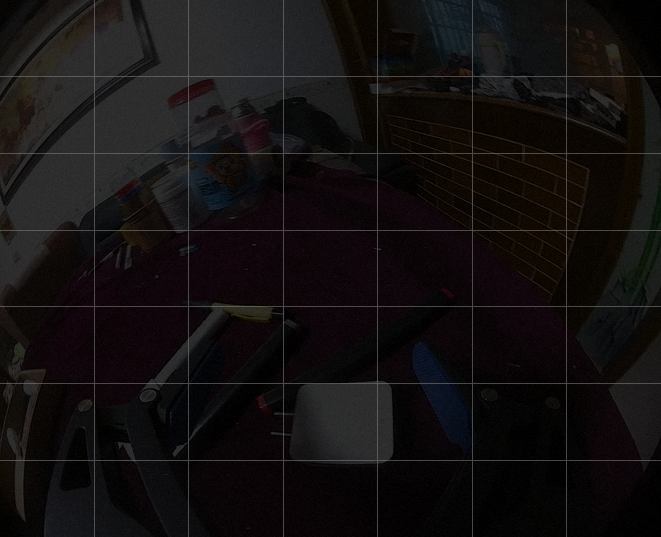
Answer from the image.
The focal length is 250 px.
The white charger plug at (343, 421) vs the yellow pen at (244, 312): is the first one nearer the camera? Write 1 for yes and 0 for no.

1

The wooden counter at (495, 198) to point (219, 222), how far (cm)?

75.8 centimetres

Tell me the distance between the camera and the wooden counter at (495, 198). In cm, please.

61.9 centimetres

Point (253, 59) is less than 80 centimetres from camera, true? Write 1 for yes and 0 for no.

0

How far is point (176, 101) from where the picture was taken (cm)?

26.4 centimetres

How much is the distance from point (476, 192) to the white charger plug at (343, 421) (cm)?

84.3 centimetres

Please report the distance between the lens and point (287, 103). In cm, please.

128.2 centimetres

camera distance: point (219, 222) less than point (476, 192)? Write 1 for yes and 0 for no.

1

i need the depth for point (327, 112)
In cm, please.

145.7 centimetres

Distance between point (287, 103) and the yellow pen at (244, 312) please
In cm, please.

150.2 centimetres

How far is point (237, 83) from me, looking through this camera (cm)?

119.1 centimetres

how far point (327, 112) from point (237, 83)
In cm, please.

62.7 centimetres

